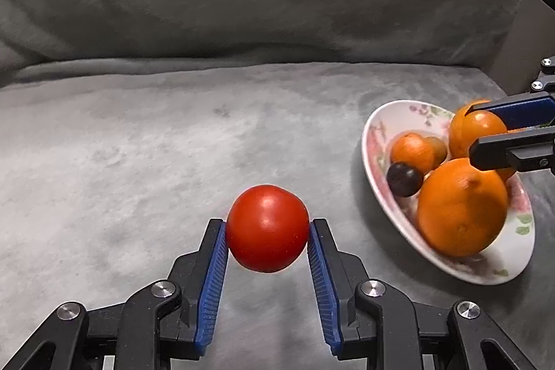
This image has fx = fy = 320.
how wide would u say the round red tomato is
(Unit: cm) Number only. 2.9
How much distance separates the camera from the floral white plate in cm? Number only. 17.6
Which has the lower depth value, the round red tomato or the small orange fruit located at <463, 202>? round red tomato
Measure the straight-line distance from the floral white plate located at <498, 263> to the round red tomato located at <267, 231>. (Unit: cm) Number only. 19.1
